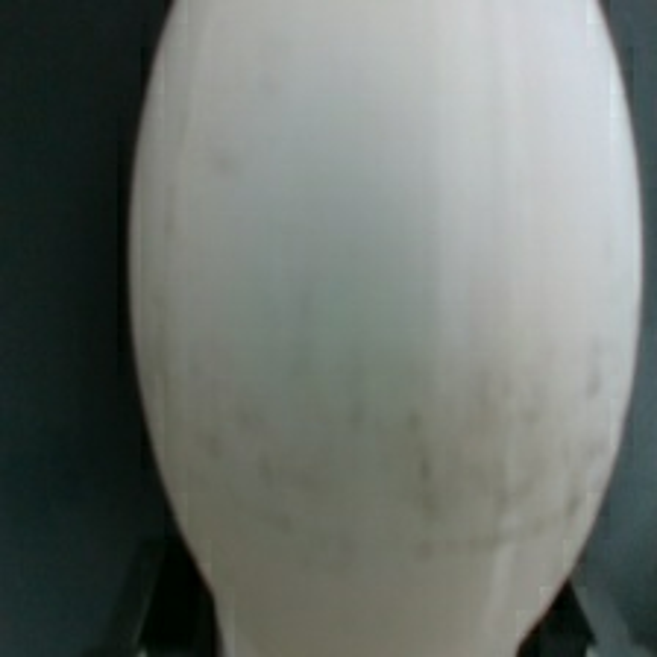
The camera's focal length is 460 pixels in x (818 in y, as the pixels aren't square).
Find the distance between the bulb seen at (382, 324) and the camera.
Answer:
around 0.053 m
